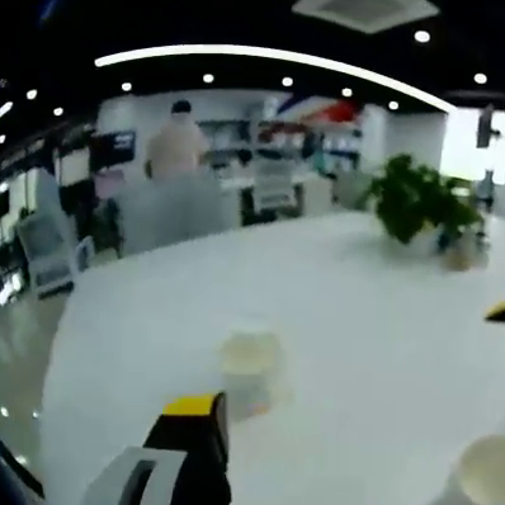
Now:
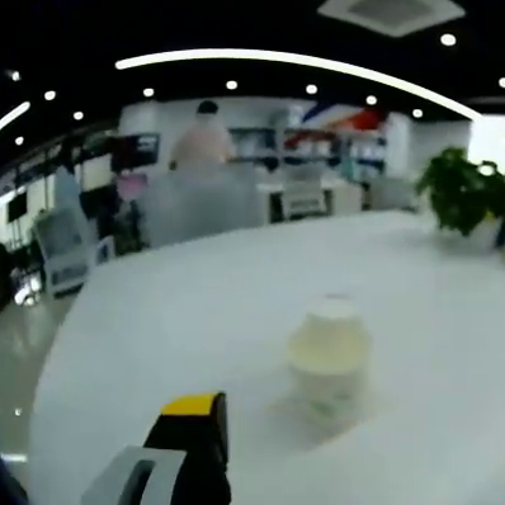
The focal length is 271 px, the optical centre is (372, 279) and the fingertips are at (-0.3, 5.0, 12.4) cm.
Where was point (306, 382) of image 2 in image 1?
[238, 384]
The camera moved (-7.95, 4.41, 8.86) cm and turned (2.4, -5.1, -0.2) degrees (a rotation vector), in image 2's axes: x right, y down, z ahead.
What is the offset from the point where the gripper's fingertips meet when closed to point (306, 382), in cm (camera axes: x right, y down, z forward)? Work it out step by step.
In image 1: (238, 384)
Lens distortion: too large to triangulate
Estimated depth ~ 19.2 cm
Right of the camera ~ -5.0 cm
Down from the camera ~ 7.9 cm
Offset = (right, down, depth) - fingertips = (-5.0, 7.9, 19.2) - (-0.3, 5.0, 12.4) = (-4.7, 2.9, 6.8) cm
Between the fingers? no
